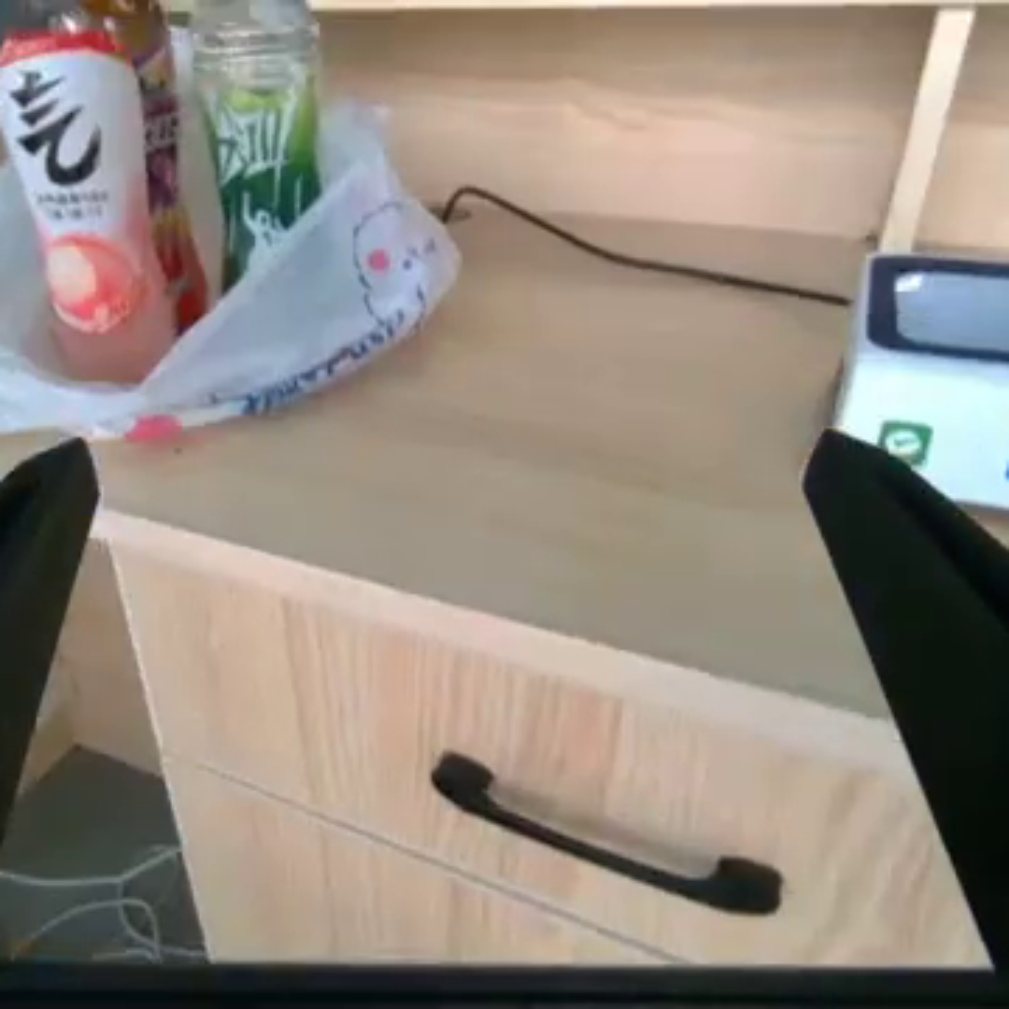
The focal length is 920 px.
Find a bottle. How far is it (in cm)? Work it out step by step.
Position in the image: (278, 194)
Edges: (211, 144), (315, 144)
Size in pixels = 315 - 211 = 104 px
Physical size ~ 5.4 cm
Distance = focal length * physical size / size in pixels = 920 * 5.4 / 104 = 47.8 cm
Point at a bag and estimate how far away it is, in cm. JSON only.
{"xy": [343, 290], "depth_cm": 48.3}
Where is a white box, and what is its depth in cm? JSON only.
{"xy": [990, 379], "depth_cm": 34.7}
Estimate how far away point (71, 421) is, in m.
0.42
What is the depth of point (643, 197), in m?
0.71
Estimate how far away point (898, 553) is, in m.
0.10
